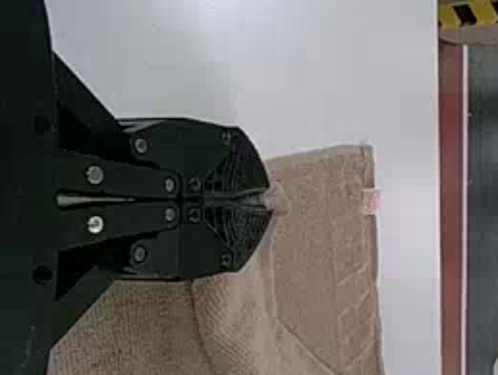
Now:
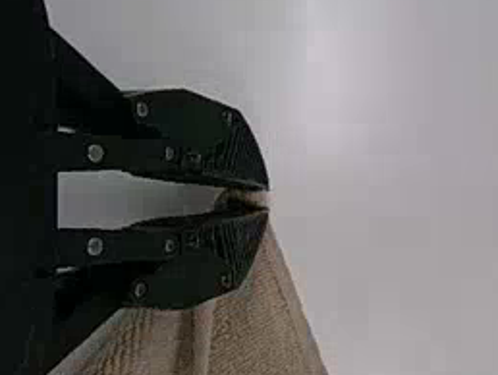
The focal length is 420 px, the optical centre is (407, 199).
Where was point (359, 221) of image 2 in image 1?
[283, 157]
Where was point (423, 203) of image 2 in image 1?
[332, 141]
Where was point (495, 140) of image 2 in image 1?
[393, 83]
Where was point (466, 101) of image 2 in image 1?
[373, 49]
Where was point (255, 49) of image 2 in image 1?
[199, 4]
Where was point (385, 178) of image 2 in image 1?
[303, 121]
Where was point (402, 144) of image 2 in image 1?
[318, 90]
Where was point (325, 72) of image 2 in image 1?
[258, 25]
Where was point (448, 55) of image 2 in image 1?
[362, 4]
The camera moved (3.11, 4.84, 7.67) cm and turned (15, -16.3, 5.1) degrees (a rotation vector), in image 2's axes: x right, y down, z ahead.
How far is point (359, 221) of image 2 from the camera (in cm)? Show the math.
In image 1: (283, 157)
Lens distortion: small
Corrected for the turn = (283, 157) rotated by (-15, 16.3, -5.1) degrees = (408, 273)
Disparity in y = 273 - 221 = 52 px
Pixels from centre = 273 - 199 = 74 px
Depth = (focal length × move down - pixels from centre × move ahead) / disparity = (420 × 4.84 - 74 × 7.67) / 52 = (2032.8 - 567.58) / 52 = 1465.22 / 52 = 28.2 cm
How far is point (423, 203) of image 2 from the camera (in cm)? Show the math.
In image 1: (332, 141)
Lens distortion: small
Corrected for the turn = (332, 141) rotated by (-15, 16.3, -5.1) degrees = (453, 254)
Disparity in y = 254 - 203 = 51 px
Pixels from centre = 254 - 199 = 55 px
Depth = (focal length × move down - pixels from centre × move ahead) / disparity = (420 × 4.84 - 55 × 7.67) / 51 = (2032.8 - 421.85) / 51 = 1610.95 / 51 = 31.6 cm
